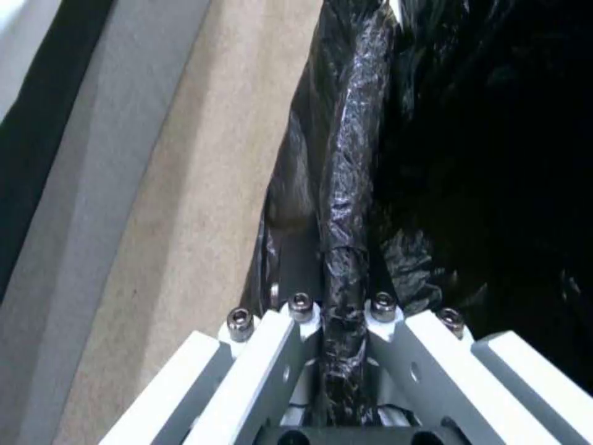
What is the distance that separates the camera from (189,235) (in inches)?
20.46

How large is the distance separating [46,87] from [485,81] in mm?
419

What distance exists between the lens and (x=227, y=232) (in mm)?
508

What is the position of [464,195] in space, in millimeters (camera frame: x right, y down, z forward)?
(118, -16, 212)

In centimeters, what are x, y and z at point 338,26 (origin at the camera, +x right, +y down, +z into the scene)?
(1.7, -6.4, 12.9)

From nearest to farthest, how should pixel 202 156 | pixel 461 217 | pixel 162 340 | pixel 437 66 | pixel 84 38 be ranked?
pixel 437 66
pixel 461 217
pixel 84 38
pixel 162 340
pixel 202 156

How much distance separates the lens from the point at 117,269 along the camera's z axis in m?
0.523

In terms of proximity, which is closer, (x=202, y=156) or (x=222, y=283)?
(x=222, y=283)

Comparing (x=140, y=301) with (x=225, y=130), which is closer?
(x=140, y=301)

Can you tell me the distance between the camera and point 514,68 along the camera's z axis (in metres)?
0.170

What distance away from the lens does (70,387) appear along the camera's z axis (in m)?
0.469

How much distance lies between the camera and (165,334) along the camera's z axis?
18.66 inches

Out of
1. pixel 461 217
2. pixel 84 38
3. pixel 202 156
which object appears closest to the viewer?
pixel 461 217

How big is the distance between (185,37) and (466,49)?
615mm

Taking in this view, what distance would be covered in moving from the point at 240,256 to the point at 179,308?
4.53 inches

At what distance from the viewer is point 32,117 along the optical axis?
318 mm

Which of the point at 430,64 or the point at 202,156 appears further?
the point at 202,156

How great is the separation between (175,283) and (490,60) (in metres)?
0.474

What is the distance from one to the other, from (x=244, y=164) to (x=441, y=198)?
39.2cm

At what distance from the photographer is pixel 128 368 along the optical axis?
0.467 m

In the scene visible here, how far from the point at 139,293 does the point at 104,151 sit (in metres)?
0.180

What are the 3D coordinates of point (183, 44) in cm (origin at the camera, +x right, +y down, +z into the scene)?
(-23.7, -28.2, 62.4)

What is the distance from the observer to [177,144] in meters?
0.587
